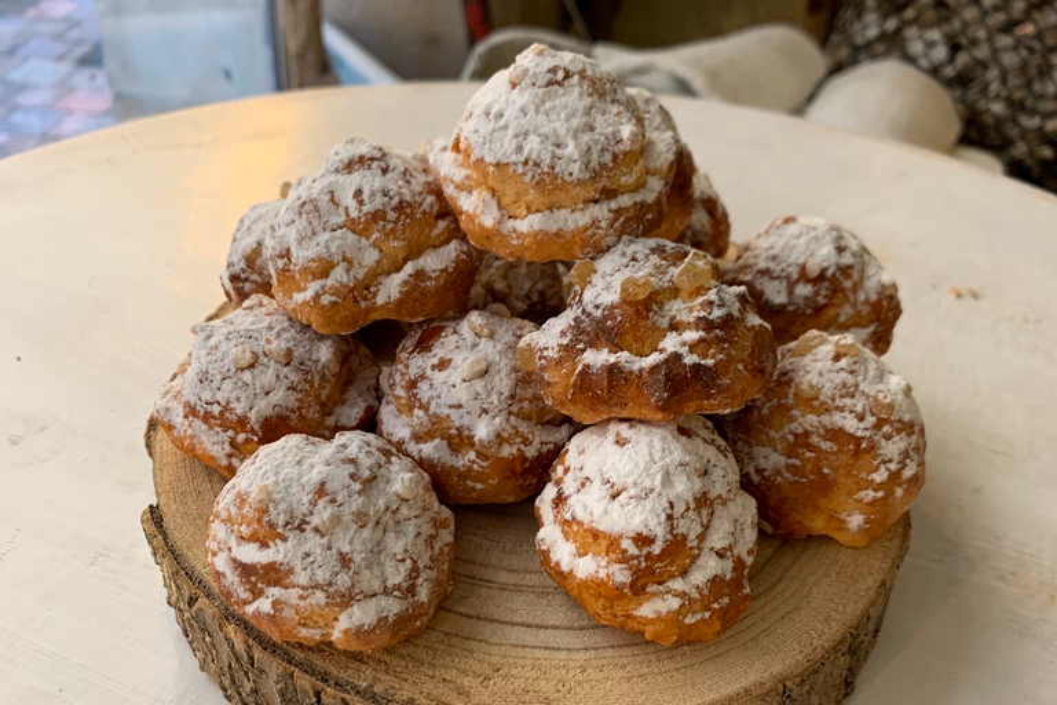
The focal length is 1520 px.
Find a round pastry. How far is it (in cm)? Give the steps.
Location: (650, 338)
Endpoints: (520, 346), (768, 332)
Span in the image = √((768 − 520)² + (346 − 332)²) = 248 px
Actual span ≈ 6.2 cm
Distance = focal length × actual span / span in the image = 1520 × 6.2 / 248 = 38.0 cm
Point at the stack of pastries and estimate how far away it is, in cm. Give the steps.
Location: (538, 376)
Endpoints: (158, 398), (885, 349)
Span in the image = √((885 − 158)² + (398 − 349)²) = 729 px
Actual span ≈ 19.2 cm
Distance = focal length × actual span / span in the image = 1520 × 19.2 / 729 = 40.0 cm
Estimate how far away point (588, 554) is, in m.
0.377
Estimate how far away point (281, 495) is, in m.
0.372
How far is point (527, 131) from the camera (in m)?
0.393
